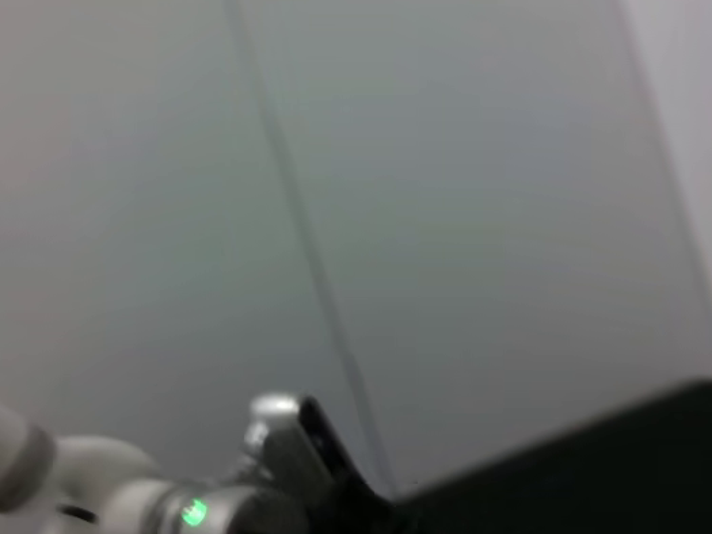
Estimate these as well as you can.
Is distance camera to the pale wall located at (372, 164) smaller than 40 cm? No
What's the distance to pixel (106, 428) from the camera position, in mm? 779 mm
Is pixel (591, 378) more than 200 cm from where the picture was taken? No
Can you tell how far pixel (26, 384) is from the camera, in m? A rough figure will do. 0.74 m
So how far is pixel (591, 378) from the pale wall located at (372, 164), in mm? 343 mm
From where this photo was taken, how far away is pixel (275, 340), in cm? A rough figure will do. 81 cm
